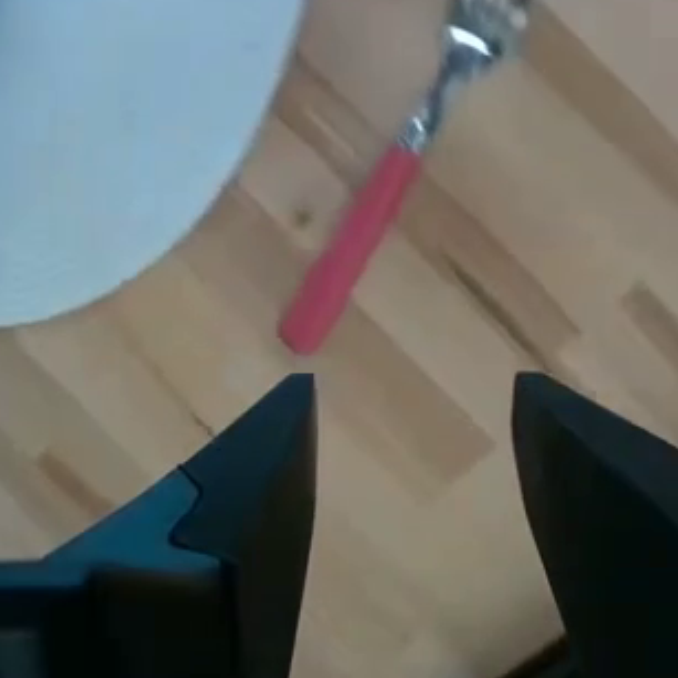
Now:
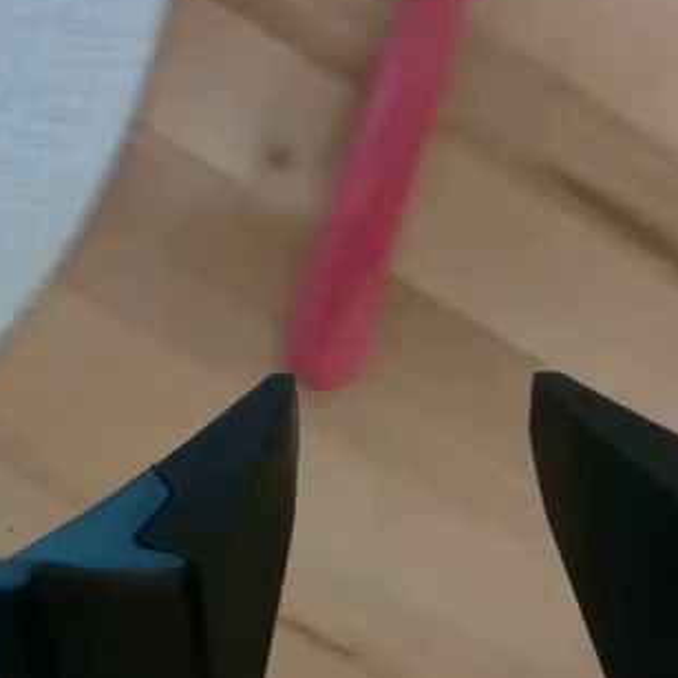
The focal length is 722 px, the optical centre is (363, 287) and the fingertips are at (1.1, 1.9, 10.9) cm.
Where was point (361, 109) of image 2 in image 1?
[353, 204]
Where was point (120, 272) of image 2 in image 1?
[205, 257]
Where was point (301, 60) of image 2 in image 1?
[328, 170]
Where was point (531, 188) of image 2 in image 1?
[438, 270]
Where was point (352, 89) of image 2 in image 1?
[349, 192]
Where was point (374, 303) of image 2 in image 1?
[339, 312]
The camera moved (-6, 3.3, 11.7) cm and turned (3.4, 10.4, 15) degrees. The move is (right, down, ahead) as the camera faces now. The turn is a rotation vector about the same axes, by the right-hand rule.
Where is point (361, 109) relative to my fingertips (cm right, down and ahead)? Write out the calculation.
In image 1: (353, 204)
Lens distortion: small
With the camera's turn undone = (353, 204) rotated by (-3.4, -10.4, -15) degrees = (206, 268)
Shift in y = 268 - 109 = 159 px
Pixels from centre = 268 - 287 = -19 px
Depth = (focal length × move down - pixels from centre × move ahead) / shift = (722 × 3.3 - (-19) × 11.7) / 159 = (2382.6 - (-222.3)) / 159 = 2604.9 / 159 = 16.4 cm
Right of the camera = (x - centre x) × depth / focal length = (361 - 363) × 16.4 / 722 = 0.0 cm
Down from the camera = (y - centre y) × depth / focal length = (109 - 287) × 16.4 / 722 = -4.0 cm
From the fingertips = (right, down, depth) - fingertips = (0.0, -4.0, 16.4) - (1.1, 1.9, 10.9) = (-1.1, -5.9, 5.5) cm
Would closing now pinch that exact spot? no
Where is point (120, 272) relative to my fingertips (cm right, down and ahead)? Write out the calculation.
In image 1: (205, 257)
Lens distortion: small
With the camera's turn undone = (205, 257) rotated by (-3.4, -10.4, -15) degrees = (65, 361)
Shift in y = 361 - 272 = 89 px
Pixels from centre = 361 - 287 = 74 px
Depth = (focal length × move down - pixels from centre × move ahead) / shift = (722 × 3.3 - 74 × 11.7) / 89 = (2382.6 - 865.8) / 89 = 1516.8 / 89 = 17.0 cm
Right of the camera = (x - centre x) × depth / focal length = (120 - 363) × 17.0 / 722 = -5.7 cm
Down from the camera = (y - centre y) × depth / focal length = (272 - 287) × 17.0 / 722 = -0.4 cm
From the fingertips = (right, down, depth) - fingertips = (-5.7, -0.4, 17.0) - (1.1, 1.9, 10.9) = (-6.8, -2.3, 6.1) cm
Would closing now pinch that exact spot? no
